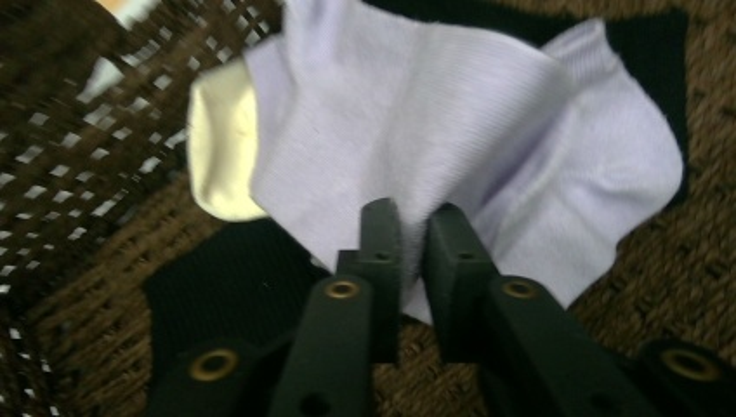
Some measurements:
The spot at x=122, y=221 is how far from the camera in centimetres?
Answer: That's 19.3 centimeters.
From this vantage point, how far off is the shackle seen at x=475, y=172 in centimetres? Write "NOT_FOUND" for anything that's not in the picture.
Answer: NOT_FOUND
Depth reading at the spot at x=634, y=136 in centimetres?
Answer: It's about 12.5 centimeters away.
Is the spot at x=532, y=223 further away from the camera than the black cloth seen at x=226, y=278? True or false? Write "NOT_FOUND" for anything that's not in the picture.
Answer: False.
